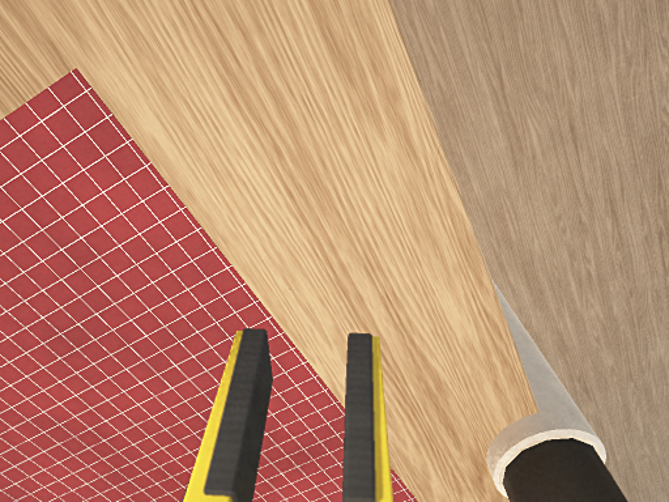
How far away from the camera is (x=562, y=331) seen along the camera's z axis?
4.426 feet

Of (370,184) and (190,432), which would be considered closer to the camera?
(370,184)

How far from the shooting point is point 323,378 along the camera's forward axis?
33.9 cm

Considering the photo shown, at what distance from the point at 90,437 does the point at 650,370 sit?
160.5cm

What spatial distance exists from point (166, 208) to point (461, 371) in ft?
0.767

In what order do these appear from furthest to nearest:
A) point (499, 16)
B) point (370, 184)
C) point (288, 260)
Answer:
point (499, 16) → point (288, 260) → point (370, 184)

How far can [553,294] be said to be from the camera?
128.6 centimetres

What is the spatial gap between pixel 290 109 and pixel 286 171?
0.114 ft

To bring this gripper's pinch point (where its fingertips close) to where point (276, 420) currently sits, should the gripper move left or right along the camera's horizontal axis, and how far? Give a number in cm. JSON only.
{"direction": "left", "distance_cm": 3.7}

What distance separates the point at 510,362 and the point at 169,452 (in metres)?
0.270

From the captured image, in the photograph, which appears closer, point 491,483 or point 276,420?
point 276,420

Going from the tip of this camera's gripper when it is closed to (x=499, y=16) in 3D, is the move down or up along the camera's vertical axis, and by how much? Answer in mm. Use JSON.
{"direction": "up", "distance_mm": 506}

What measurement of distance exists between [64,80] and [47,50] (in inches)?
0.58

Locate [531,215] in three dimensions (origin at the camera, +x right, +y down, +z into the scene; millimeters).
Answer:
(491, -90, 1166)

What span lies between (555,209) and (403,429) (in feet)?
3.175

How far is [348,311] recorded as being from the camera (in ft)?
1.025

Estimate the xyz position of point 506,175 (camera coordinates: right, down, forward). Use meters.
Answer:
(0.409, -0.179, 1.113)

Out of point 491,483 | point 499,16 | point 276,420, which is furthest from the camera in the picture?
point 499,16

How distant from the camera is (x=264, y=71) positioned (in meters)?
0.239

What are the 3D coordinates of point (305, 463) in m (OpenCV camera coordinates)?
(-0.024, 0.173, 0.381)

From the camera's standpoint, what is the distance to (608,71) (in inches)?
39.85

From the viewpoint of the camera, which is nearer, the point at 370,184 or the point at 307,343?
the point at 370,184

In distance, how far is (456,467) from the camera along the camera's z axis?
1.294 feet

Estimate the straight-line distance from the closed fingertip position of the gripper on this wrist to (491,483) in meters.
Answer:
0.355

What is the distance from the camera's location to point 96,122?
0.246 metres

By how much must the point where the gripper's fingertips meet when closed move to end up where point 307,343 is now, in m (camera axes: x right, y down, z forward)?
(-0.011, 0.034, 0.191)

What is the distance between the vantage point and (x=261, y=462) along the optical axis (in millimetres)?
377
